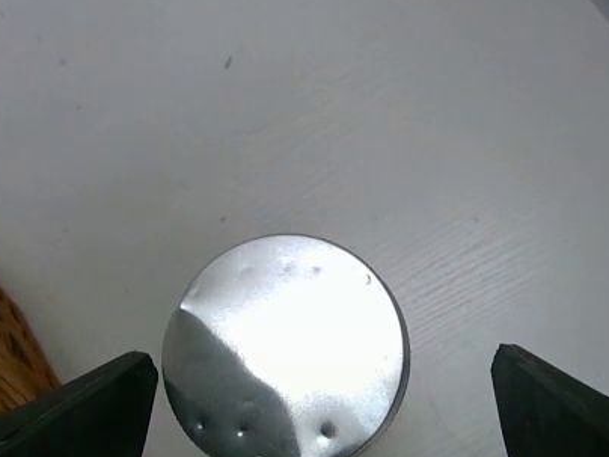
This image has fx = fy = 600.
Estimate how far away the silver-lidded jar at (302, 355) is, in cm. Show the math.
Physical span ≈ 5.7 cm
Opposite edges: (162, 355), (406, 355)
Apparent span = 406 − 162 = 244 px
Distance from the camera = focal length × physical span / apparent span = 600 × 5.7 / 244 = 14.0 cm
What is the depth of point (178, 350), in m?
0.138
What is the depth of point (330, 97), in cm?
31.4
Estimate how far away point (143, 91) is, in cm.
32.3
